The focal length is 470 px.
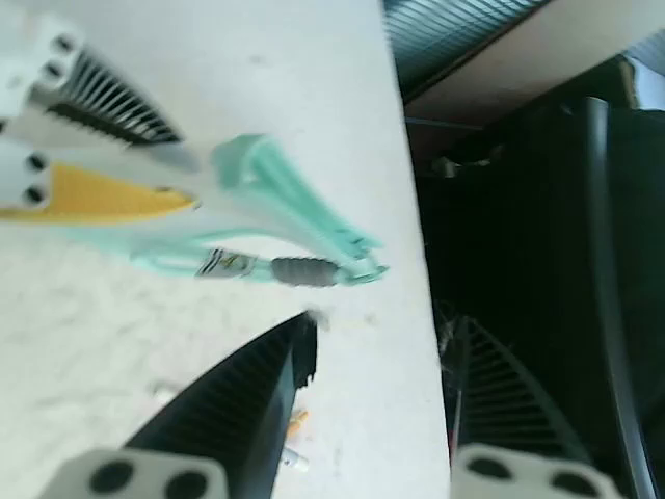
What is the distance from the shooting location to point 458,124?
1.52 meters

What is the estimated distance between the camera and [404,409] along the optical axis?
1.679 ft

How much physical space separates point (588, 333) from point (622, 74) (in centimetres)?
100.9

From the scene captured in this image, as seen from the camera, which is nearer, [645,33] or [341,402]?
[341,402]

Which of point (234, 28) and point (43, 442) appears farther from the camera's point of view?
point (234, 28)

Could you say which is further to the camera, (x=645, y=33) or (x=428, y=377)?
(x=645, y=33)

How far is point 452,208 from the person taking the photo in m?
0.81

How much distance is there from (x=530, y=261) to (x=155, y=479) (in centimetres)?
62.9

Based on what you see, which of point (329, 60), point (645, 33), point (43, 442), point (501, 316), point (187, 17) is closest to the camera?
point (43, 442)

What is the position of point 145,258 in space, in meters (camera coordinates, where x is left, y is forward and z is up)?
(0.143, 0.340, -0.006)

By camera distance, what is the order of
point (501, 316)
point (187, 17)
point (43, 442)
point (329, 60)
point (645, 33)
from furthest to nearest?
1. point (645, 33)
2. point (501, 316)
3. point (329, 60)
4. point (187, 17)
5. point (43, 442)

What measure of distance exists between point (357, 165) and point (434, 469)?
353 millimetres

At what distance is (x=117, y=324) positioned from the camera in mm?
327

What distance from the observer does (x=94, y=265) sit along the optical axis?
32.1 cm

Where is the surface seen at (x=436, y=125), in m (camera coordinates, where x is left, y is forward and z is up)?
(-0.298, 1.488, 0.395)

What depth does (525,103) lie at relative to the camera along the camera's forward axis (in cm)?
145.6

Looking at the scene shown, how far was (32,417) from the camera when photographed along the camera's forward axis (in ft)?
0.95

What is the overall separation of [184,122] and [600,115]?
0.46m

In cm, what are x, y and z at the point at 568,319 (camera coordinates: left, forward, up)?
(-27.8, 57.8, -8.6)

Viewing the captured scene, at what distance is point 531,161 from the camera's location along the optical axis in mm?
676

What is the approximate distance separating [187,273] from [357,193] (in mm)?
208

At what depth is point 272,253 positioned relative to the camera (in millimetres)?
418

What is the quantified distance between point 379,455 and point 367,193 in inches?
10.77
